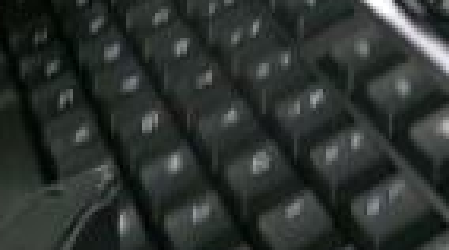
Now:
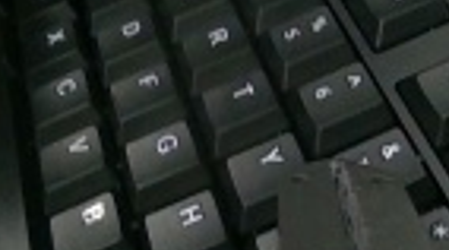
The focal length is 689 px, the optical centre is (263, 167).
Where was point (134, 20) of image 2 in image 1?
[113, 48]
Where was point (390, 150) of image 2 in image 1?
[315, 99]
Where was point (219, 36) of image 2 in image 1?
[181, 49]
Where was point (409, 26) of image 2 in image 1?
[321, 20]
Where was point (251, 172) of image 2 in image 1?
[215, 129]
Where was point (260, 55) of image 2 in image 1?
[214, 56]
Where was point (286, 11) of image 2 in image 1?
[229, 24]
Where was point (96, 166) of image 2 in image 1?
[97, 142]
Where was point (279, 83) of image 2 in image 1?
[231, 72]
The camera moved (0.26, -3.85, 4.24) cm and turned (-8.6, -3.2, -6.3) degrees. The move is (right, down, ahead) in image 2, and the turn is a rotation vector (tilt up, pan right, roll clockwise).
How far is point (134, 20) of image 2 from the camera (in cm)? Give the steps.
In image 1: (113, 48)
Lens distortion: small
With the camera's turn undone = (113, 48) rotated by (8.6, 3.2, 6.3) degrees = (168, -75)
Shift in y = -75 − 20 = -95 px
Pixels from centre = -75 − 167 = -242 px
Depth = (focal length × move down − pixels from centre × move ahead) / shift = (689 × (-3.85) − (-242) × 4.24) / (-95) = (-2652.65 − (-1026.08)) / (-95) = -1626.57 / (-95) = 17.1 cm
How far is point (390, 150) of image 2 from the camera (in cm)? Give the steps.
In image 1: (315, 99)
Lens distortion: small
With the camera's turn undone = (315, 99) rotated by (8.6, 3.2, 6.3) degrees = (369, 0)
Shift in y = 0 − 150 = -150 px
Pixels from centre = 0 − 167 = -167 px
Depth = (focal length × move down − pixels from centre × move ahead) / shift = (689 × (-3.85) − (-167) × 4.24) / (-150) = (-2652.65 − (-708.08)) / (-150) = -1944.57 / (-150) = 13.0 cm
